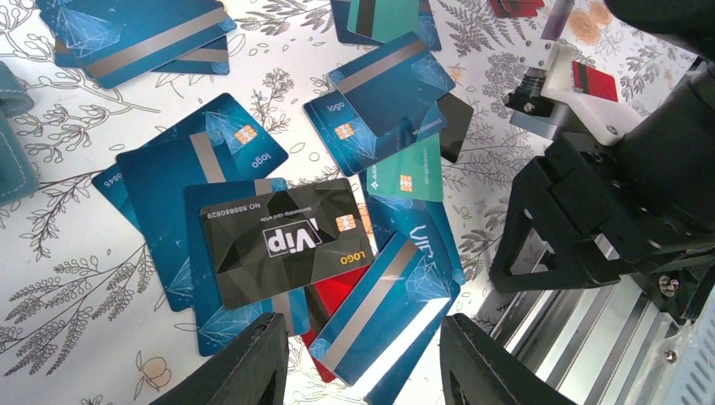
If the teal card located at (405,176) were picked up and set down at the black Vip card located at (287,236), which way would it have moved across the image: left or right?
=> left
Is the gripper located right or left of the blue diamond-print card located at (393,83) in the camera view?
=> left
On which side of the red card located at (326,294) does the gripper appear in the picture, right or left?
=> right
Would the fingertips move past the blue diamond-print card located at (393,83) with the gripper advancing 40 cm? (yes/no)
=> yes
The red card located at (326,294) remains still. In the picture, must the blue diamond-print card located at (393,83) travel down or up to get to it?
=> down
